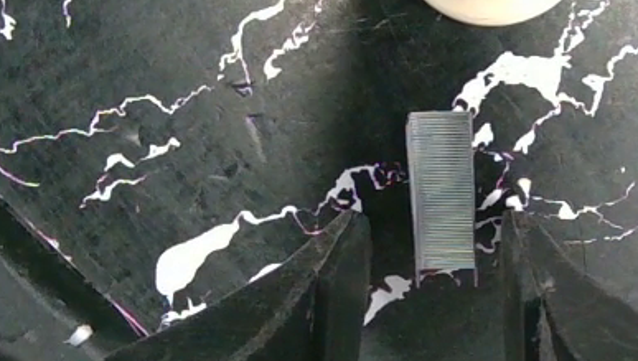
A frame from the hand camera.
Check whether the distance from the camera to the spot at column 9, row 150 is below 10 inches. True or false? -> true
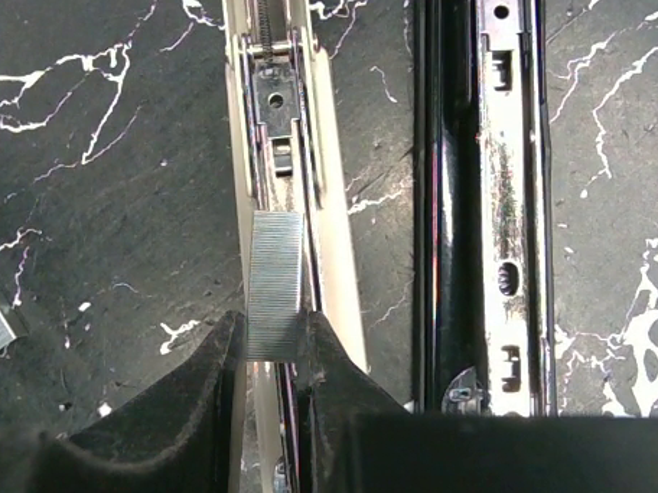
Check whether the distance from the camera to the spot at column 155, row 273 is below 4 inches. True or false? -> false
